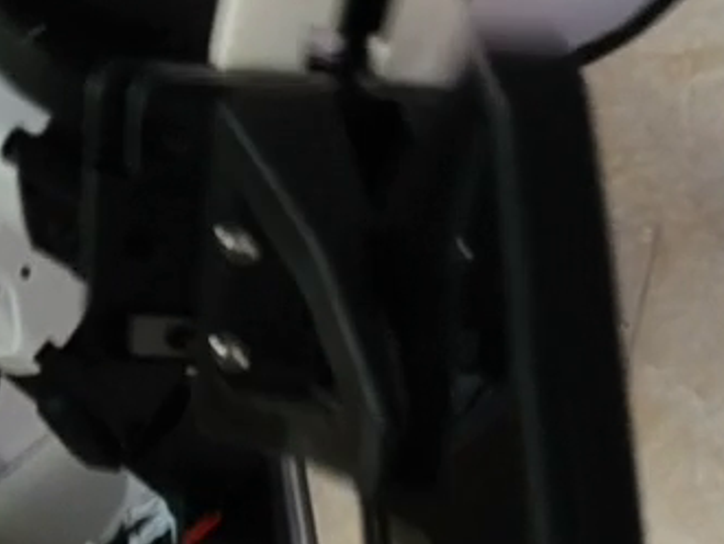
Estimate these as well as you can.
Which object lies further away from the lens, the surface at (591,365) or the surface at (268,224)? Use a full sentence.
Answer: Measured from the camera, the farther of the surface at (591,365) and the surface at (268,224) is the surface at (268,224).
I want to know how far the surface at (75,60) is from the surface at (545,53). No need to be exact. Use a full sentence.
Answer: The distance of the surface at (75,60) from the surface at (545,53) is about 175 millimetres.
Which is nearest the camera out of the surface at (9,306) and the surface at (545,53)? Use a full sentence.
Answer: For the surface at (9,306) versus the surface at (545,53), closer to the camera is the surface at (545,53).
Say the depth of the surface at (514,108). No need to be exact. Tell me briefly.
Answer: The surface at (514,108) sits 116 millimetres from the camera.
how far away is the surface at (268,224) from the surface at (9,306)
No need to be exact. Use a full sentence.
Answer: The actual distance between the surface at (9,306) and the surface at (268,224) is close to 355 millimetres.
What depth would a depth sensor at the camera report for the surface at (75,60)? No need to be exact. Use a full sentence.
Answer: The image puts the surface at (75,60) at a depth of 268 millimetres.
